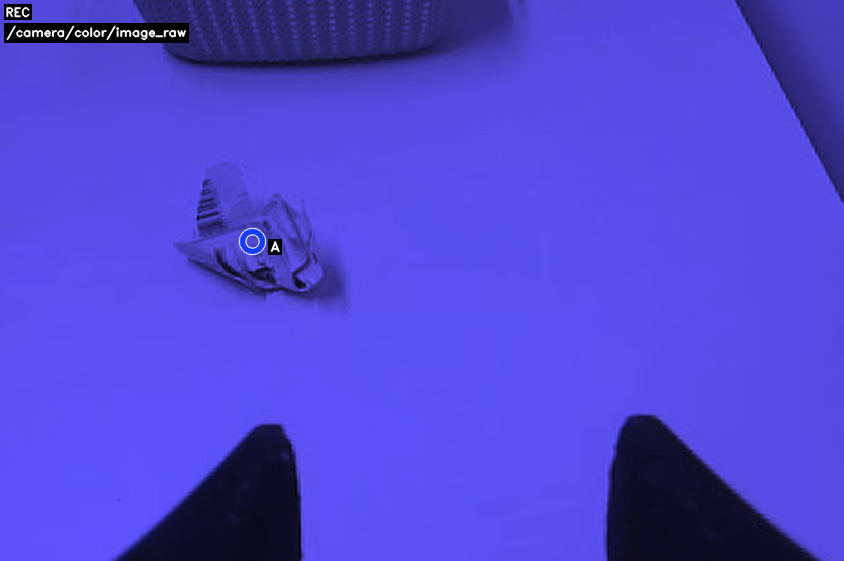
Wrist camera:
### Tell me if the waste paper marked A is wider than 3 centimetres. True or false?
true

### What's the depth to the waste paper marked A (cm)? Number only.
41.9

